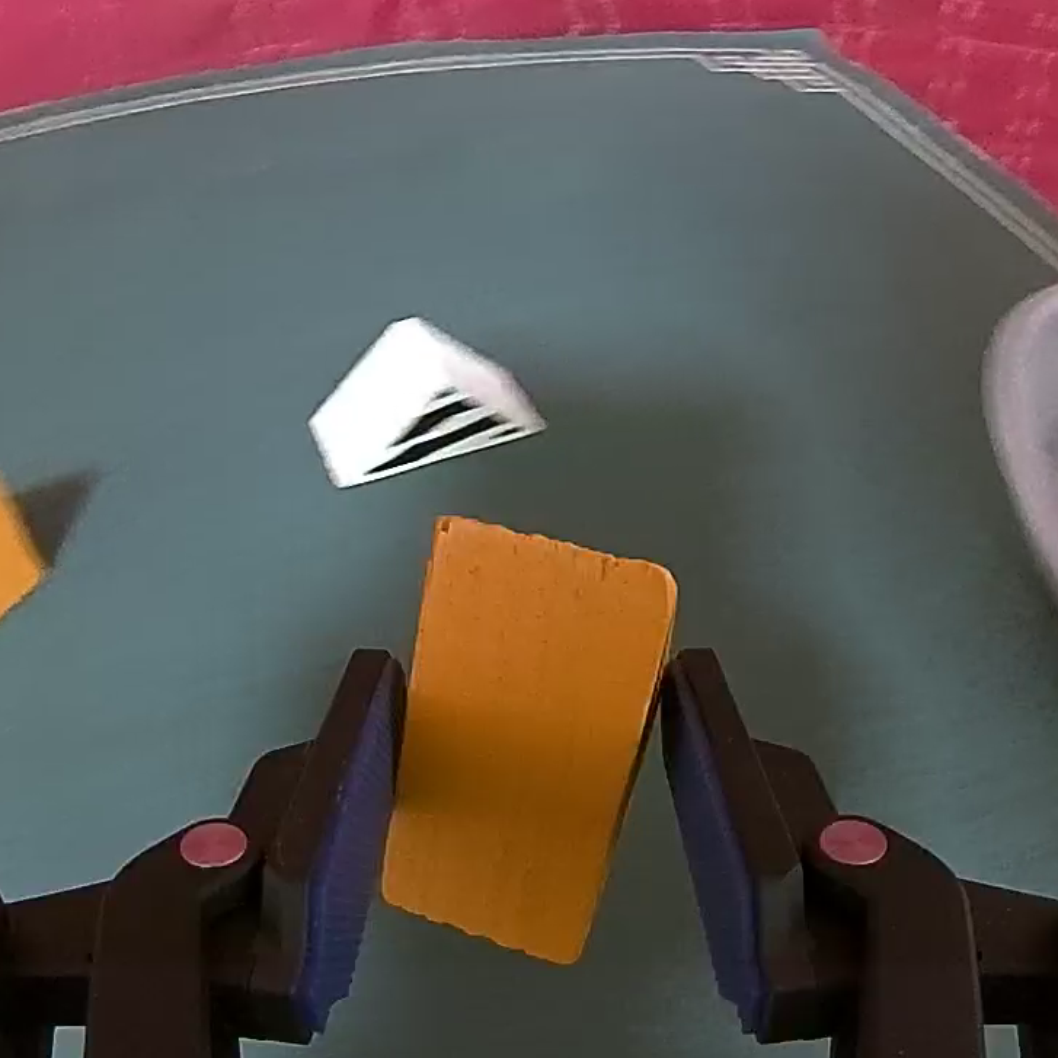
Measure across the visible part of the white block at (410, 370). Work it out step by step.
Physical size ≈ 4.0 cm
Opposite edges: (397, 321), (436, 460)
Apparent size = √((436 − 397)² + (460 − 321)²) = 144 px
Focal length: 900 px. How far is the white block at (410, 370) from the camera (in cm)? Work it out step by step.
Distance = focal length × physical size / apparent size = 900 × 4.0 / 144 = 25.0 cm
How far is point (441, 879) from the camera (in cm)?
11.2
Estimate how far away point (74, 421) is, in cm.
25.5
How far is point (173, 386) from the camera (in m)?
0.269
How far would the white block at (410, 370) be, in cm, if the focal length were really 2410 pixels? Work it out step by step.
Distance = focal length × physical size / apparent size = 2410 × 4.0 / 144 = 66.9 cm
